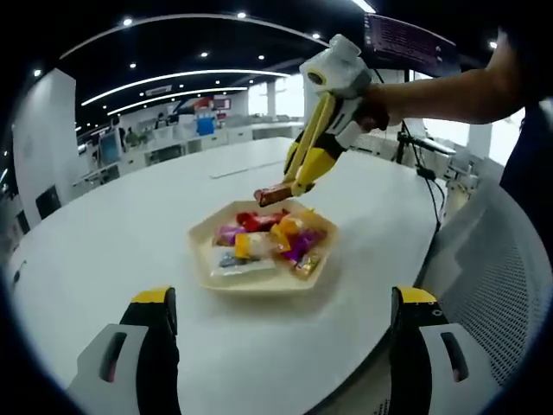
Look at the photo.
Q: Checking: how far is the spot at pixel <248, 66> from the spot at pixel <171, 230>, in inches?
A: Around 232.2 in, point to point.
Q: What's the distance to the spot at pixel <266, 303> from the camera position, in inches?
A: I'd say 7.3 in.
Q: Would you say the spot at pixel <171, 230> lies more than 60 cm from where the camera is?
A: no
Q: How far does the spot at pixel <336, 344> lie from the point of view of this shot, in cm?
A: The depth is 13.7 cm.
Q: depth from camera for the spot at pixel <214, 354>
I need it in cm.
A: I'd say 12.6 cm.
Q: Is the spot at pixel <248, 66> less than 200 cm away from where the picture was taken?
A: no
